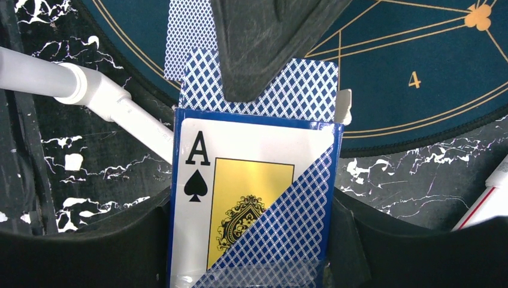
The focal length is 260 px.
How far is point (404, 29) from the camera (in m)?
0.24
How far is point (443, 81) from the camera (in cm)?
23.9
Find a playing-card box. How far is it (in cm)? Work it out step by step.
Pixel: (254, 162)
Opposite edges: (172, 197), (329, 211)
Apparent size = √((329 - 172)² + (211 - 197)²) = 158 px
Actual size ≈ 6.1 cm
Depth = focal length · actual size / apparent size = 260 · 6.1 / 158 = 10.0 cm
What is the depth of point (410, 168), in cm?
25.1
